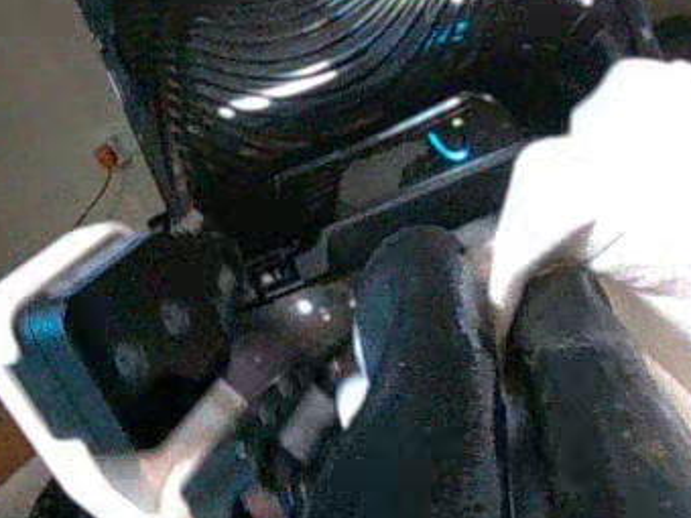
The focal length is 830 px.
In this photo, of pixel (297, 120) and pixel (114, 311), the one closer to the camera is pixel (114, 311).
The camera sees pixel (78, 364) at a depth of 0.156 m.
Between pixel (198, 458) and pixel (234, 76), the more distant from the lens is pixel (234, 76).
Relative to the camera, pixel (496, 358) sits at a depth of 0.075 m.
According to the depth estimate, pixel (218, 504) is 0.174 m from the camera.
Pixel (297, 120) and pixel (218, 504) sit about 0.581 m from each other.
